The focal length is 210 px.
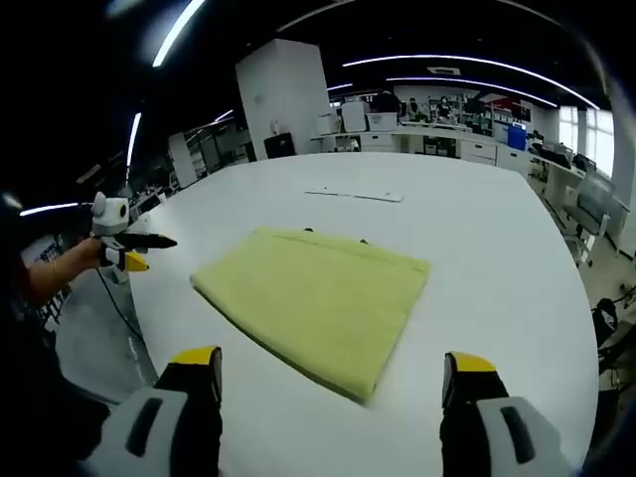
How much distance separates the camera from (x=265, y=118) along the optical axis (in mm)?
2500

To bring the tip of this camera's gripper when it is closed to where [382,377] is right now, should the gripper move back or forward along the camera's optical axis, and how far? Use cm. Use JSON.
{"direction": "forward", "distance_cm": 4.9}

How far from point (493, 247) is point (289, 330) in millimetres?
357

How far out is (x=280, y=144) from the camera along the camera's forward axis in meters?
2.470

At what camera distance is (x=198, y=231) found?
1.815 feet

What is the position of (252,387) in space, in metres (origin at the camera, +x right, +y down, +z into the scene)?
(-0.082, 0.141, 0.182)

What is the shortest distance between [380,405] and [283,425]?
0.304 feet

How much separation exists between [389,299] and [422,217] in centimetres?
23.6

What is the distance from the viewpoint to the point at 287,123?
243.8cm

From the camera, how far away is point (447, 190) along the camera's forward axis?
0.502m

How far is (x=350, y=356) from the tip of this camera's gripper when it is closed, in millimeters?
90

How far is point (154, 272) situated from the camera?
0.408m

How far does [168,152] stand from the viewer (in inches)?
162.01

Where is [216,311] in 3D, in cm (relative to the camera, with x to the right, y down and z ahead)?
(-17.3, 8.6, 28.0)

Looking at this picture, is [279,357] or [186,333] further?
[186,333]

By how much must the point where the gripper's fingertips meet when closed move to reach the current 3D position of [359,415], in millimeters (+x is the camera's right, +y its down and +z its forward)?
(16, 91, 21)

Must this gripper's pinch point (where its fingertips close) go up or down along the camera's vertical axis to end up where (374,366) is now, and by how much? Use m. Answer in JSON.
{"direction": "down", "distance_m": 0.057}

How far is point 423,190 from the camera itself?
51.6 cm

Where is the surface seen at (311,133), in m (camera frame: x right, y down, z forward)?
(-0.261, -1.785, 2.702)

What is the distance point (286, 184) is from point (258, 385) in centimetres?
69.1

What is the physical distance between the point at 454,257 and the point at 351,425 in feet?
0.906

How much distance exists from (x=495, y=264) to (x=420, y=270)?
13.7cm

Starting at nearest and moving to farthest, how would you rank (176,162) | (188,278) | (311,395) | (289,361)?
(311,395), (289,361), (188,278), (176,162)

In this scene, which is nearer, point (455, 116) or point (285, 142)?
point (285, 142)

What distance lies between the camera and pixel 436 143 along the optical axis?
3796mm

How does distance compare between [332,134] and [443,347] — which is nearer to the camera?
[443,347]

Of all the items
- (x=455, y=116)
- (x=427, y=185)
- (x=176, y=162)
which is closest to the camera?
(x=427, y=185)
